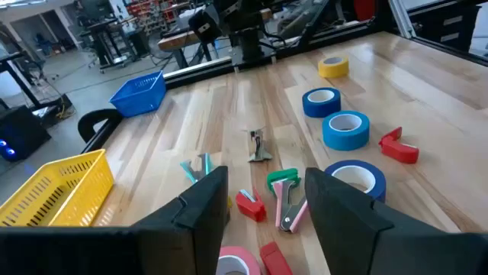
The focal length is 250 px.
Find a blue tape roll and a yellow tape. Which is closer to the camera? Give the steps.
Blue tape roll: pixel (353, 171), depth ≈ 26.7 cm
Yellow tape: pixel (334, 65), depth ≈ 50.6 cm
Depths: 26.7 < 50.6
Closer: blue tape roll
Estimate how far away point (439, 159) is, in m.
0.28
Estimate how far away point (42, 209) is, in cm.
36.5
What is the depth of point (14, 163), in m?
2.75
